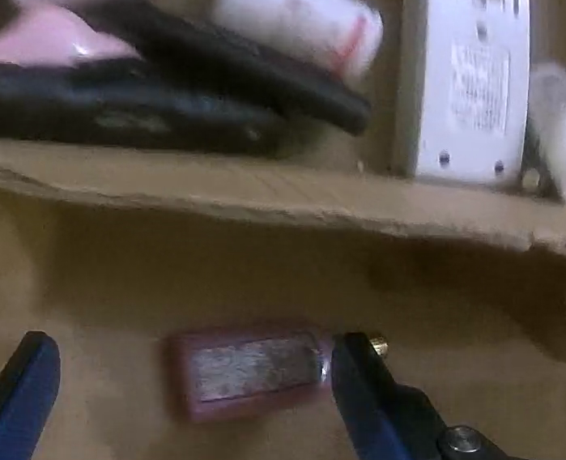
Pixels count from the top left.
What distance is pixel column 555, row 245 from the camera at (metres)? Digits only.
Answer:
0.073
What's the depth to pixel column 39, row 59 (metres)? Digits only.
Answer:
0.114
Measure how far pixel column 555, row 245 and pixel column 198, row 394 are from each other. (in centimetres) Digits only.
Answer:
9.6
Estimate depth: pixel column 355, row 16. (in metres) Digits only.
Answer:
0.135
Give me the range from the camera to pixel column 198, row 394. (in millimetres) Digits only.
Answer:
128
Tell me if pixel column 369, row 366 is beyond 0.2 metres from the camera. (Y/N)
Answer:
N
